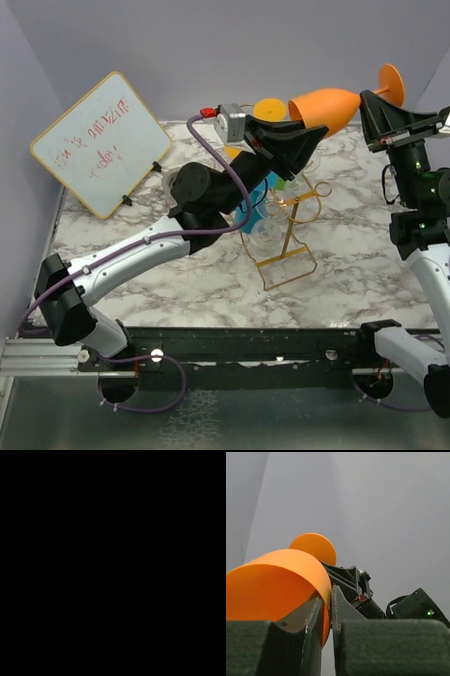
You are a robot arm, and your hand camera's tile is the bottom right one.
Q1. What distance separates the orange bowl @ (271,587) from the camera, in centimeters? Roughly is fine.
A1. 15 cm

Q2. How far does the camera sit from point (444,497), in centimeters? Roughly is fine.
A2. 52 cm

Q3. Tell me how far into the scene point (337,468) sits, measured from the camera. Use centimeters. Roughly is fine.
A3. 60 cm

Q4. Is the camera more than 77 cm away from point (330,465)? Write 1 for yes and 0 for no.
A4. 0

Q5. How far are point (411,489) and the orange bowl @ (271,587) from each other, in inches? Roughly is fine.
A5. 21 in

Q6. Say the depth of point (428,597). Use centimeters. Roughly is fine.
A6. 27 cm

